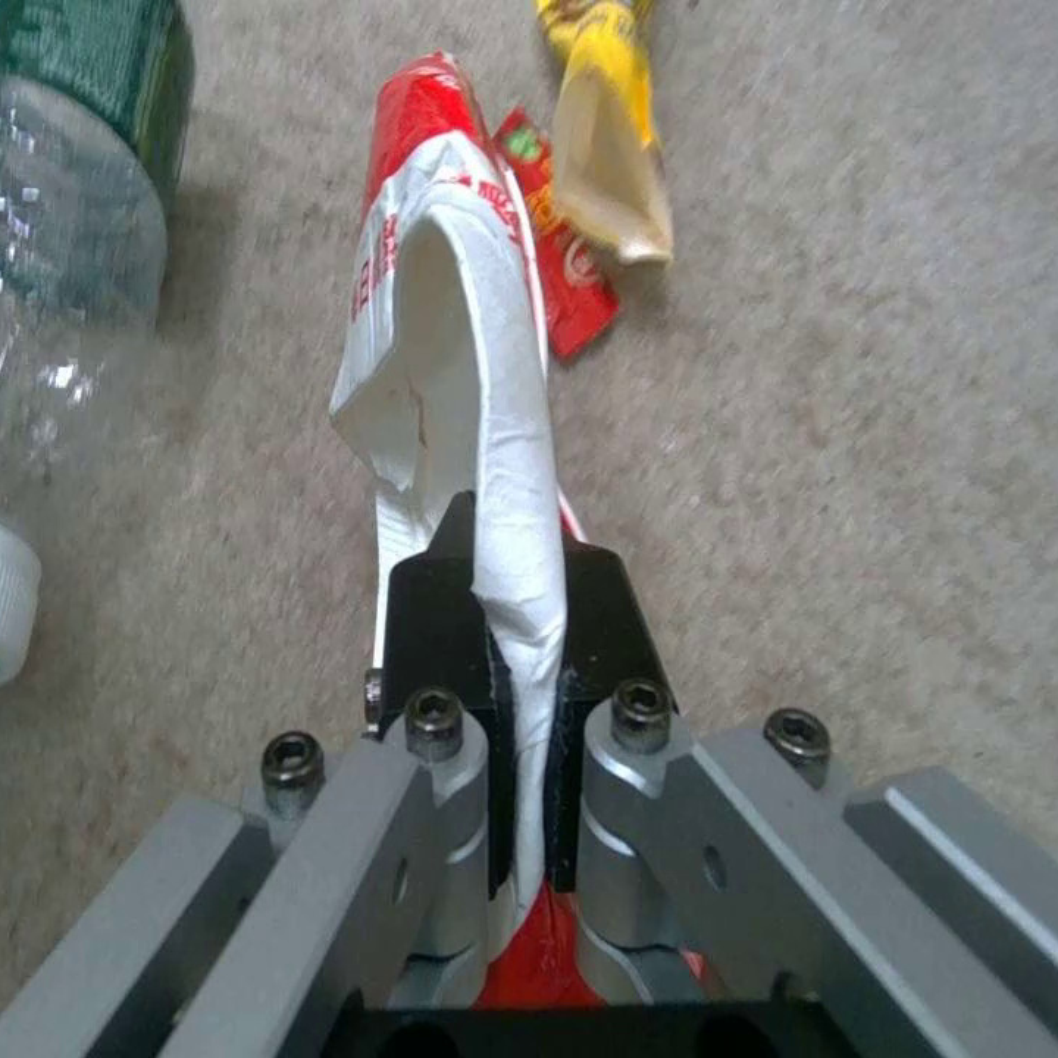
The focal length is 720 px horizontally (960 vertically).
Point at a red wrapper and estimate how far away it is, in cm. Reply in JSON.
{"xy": [579, 299], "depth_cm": 21.9}
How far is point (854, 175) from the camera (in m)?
0.27
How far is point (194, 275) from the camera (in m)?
0.22
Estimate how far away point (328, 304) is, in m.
0.22
